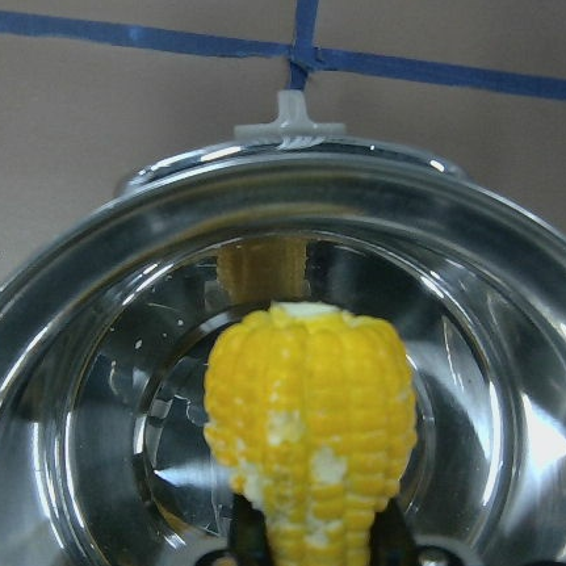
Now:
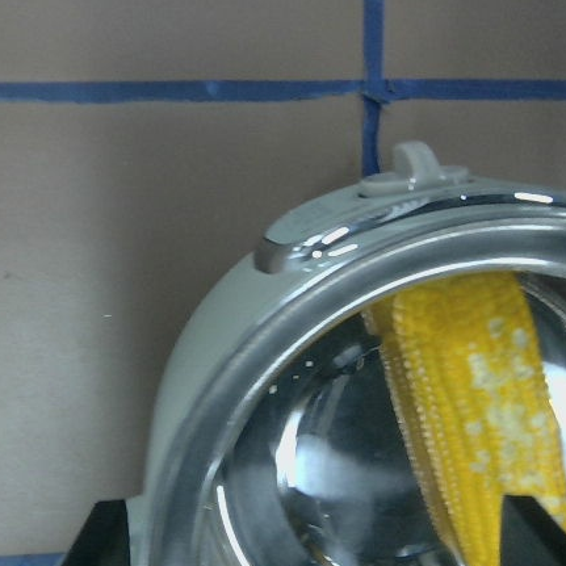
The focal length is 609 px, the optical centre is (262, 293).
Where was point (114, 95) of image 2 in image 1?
[33, 27]
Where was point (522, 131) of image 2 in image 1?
[452, 120]
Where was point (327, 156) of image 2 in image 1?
[245, 118]
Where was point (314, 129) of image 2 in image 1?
[234, 88]
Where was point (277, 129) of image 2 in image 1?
[196, 83]
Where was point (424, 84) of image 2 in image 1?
[354, 57]
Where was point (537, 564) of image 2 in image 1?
on the gripper
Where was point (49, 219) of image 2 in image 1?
out of view
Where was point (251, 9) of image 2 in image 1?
out of view
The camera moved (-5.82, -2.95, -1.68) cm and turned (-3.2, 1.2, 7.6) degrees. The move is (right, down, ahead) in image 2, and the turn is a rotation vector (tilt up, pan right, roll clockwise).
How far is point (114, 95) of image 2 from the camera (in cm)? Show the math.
In image 1: (33, 27)
Lens distortion: small
Corrected for the turn = (33, 27) rotated by (3.2, -1.2, -7.6) degrees = (-24, 18)
Disparity in x = -24 − 114 = -138 px
Pixels from centre = -24 − 262 = -286 px
Depth = (focal length × move right − pixels from centre × move ahead) ÷ disparity = (609 × (-5.82) − (-286) × (-1.68)) ÷ (-138) = (-3544.38 − 480.48) ÷ (-138) = -4024.86 ÷ (-138) = 29.2 cm
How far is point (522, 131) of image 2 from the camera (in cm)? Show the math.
In image 1: (452, 120)
Lens distortion: small
Corrected for the turn = (452, 120) rotated by (3.2, -1.2, -7.6) degrees = (414, 61)
Disparity in x = 414 − 522 = -108 px
Pixels from centre = 414 − 262 = 152 px
Depth = (focal length × move right − pixels from centre × move ahead) ÷ disparity = (609 × (-5.82) − 152 × (-1.68)) ÷ (-108) = (-3544.38 − (-255.36)) ÷ (-108) = -3289.02 ÷ (-108) = 30.5 cm
